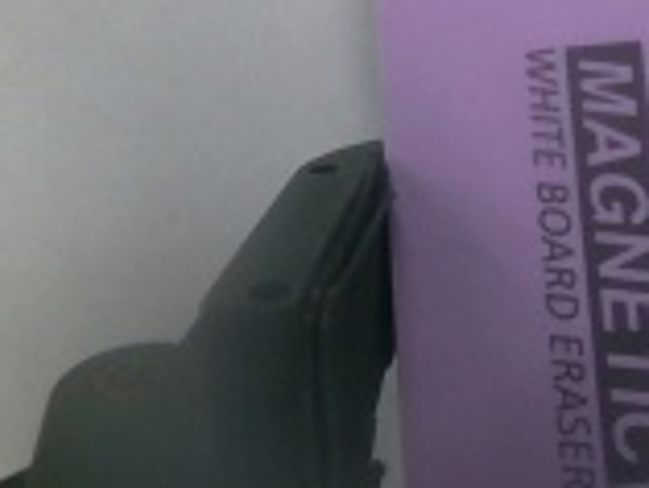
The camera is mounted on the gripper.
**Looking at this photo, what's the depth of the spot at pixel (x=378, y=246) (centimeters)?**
It's about 8.2 centimeters away.

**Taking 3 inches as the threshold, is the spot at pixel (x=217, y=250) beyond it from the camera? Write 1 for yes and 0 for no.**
1

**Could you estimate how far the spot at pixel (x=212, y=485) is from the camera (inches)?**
Estimated at 2.4 inches.

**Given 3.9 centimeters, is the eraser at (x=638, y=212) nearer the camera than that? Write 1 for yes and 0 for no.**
0

